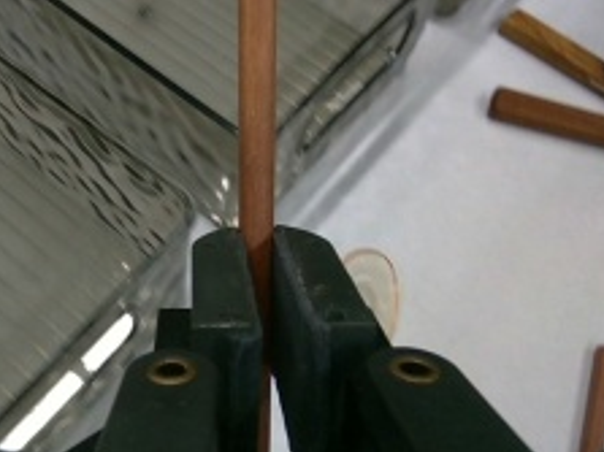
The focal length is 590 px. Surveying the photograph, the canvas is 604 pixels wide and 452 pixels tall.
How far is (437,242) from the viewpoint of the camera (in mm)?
287

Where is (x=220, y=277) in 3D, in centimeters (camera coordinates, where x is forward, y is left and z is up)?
(8.5, 1.2, -0.8)

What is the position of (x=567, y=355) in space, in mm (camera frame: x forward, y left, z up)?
(271, -112, -56)

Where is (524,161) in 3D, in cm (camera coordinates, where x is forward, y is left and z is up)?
(31.9, -11.0, 3.3)

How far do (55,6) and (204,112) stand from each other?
0.253 ft

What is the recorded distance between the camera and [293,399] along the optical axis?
8.4cm

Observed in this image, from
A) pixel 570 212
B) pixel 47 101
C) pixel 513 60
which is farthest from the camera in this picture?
pixel 513 60

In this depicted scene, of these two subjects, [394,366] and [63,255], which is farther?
[63,255]

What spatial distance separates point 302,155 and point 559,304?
134 millimetres

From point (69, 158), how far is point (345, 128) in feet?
0.456

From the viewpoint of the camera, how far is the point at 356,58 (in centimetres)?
23.2

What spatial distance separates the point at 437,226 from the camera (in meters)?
0.291

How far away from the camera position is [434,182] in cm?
30.3

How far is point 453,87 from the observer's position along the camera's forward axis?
33.6 centimetres

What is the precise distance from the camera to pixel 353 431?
0.251 feet

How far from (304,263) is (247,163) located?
0.018m

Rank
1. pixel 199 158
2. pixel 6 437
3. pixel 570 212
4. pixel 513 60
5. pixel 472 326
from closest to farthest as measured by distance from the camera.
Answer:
pixel 6 437
pixel 199 158
pixel 472 326
pixel 570 212
pixel 513 60

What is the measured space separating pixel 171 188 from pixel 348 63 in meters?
0.085

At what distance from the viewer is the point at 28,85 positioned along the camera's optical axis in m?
0.200

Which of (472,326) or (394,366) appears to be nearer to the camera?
(394,366)

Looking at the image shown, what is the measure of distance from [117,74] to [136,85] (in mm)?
12

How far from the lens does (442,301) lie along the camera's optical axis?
272 mm

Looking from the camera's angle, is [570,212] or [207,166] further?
[570,212]
